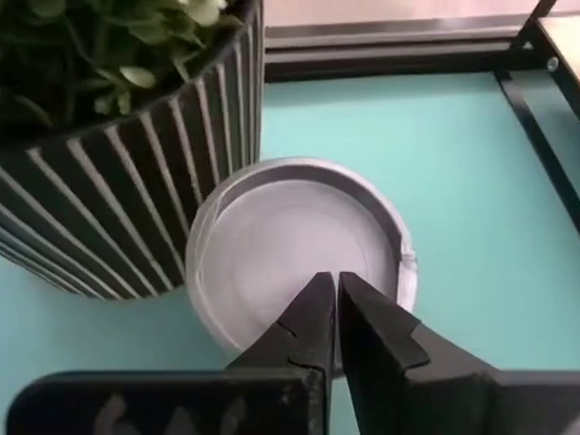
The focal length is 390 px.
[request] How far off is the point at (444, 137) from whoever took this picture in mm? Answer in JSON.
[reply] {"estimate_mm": 224}
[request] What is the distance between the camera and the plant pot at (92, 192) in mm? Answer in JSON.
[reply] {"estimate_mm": 94}
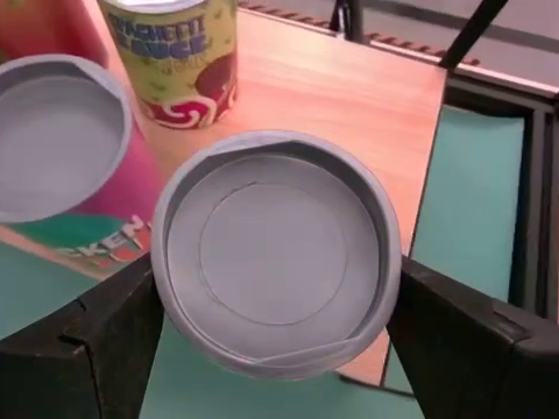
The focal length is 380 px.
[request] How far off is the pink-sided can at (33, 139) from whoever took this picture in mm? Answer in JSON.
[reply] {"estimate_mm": 124}
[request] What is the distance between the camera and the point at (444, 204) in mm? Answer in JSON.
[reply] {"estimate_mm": 260}
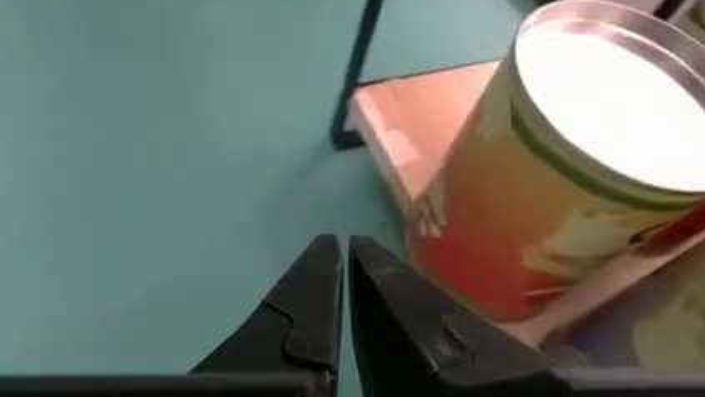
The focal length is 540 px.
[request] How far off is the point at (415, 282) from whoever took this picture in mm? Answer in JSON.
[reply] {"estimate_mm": 85}
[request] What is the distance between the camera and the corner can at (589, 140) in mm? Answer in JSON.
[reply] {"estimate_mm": 141}
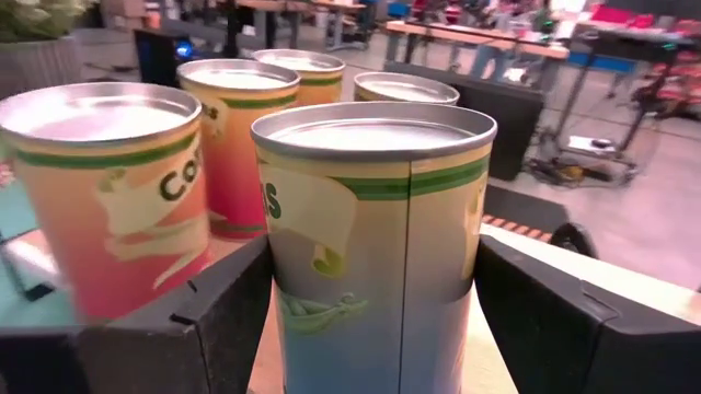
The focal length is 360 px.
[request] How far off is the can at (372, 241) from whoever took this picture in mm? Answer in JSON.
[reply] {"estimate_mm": 81}
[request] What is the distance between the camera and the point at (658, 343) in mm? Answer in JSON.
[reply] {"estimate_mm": 51}
